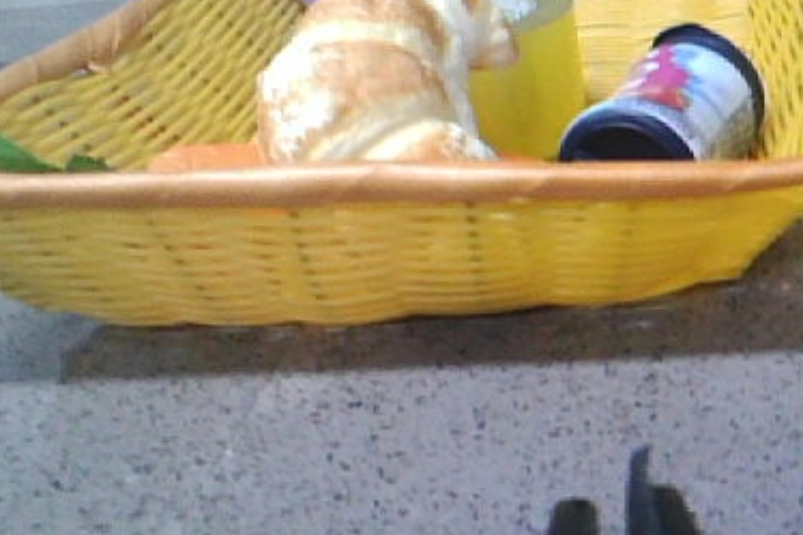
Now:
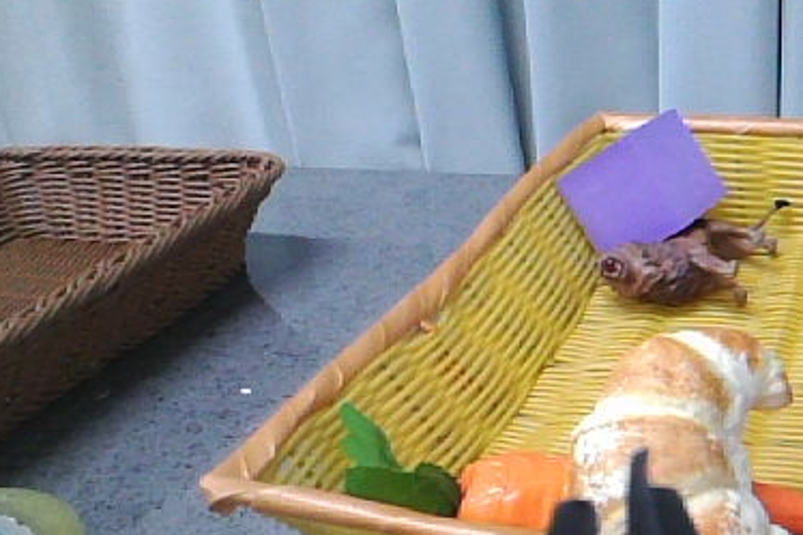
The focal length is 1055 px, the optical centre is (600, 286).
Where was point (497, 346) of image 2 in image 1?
[195, 100]
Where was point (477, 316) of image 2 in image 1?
[167, 68]
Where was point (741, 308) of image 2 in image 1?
hidden
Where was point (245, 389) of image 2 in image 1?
out of view
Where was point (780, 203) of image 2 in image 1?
out of view
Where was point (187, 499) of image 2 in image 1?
out of view
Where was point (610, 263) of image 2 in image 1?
hidden
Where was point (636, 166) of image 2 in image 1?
out of view
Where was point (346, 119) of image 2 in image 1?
out of view
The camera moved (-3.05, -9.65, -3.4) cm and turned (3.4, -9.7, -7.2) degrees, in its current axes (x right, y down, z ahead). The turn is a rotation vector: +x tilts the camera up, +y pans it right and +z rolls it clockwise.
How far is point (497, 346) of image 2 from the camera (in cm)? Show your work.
In image 1: (195, 100)
Lens distortion: small
Without the rotation = (195, 100) rotated by (-3.4, 9.7, 7.2) degrees = (412, 135)
Disparity in y = 135 − 346 = -211 px
Pixels from centre = 135 − 286 = -151 px
Depth = (focal length × move down − pixels from centre × move ahead) ÷ disparity = (1055 × (-9.65) − (-151) × (-3.4)) ÷ (-211) = (-10180.75 − 513.4) ÷ (-211) = -10694.15 ÷ (-211) = 50.7 cm
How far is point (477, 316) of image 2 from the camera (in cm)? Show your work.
In image 1: (167, 68)
Lens distortion: small
Without the rotation = (167, 68) rotated by (-3.4, 9.7, 7.2) degrees = (392, 103)
Disparity in y = 103 − 316 = -213 px
Pixels from centre = 103 − 286 = -183 px
Depth = (focal length × move down − pixels from centre × move ahead) ÷ disparity = (1055 × (-9.65) − (-183) × (-3.4)) ÷ (-213) = (-10180.75 − 622.2) ÷ (-213) = -10802.95 ÷ (-213) = 50.7 cm
